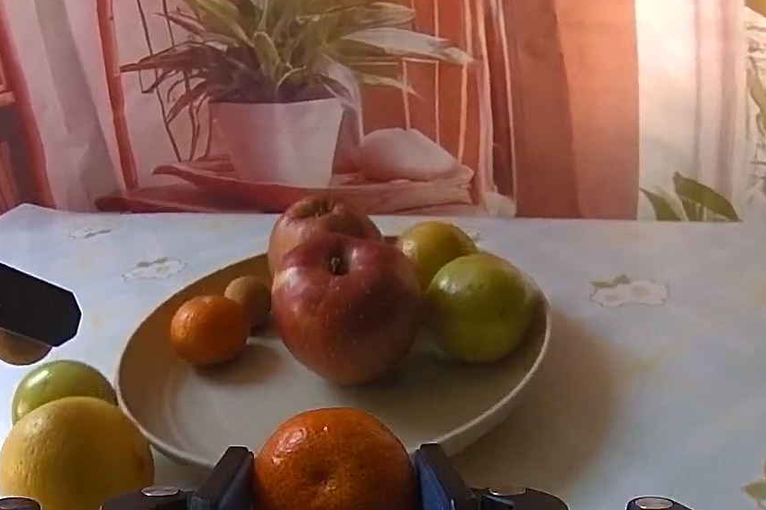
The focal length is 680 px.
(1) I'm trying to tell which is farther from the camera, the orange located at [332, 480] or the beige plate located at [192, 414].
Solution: I think the beige plate.
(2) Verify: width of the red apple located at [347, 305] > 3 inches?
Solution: no
